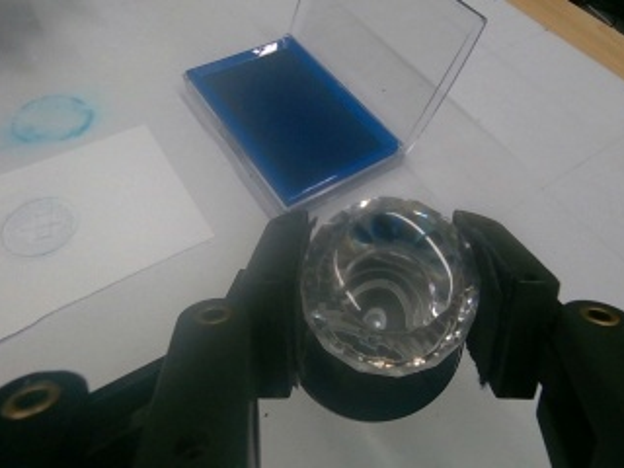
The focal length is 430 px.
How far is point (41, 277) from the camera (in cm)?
21.4
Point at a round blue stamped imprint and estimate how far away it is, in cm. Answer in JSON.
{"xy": [55, 117], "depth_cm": 27.5}
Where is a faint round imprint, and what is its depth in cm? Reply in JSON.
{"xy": [41, 225], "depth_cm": 23.1}
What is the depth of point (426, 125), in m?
0.297
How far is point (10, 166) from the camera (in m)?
0.251
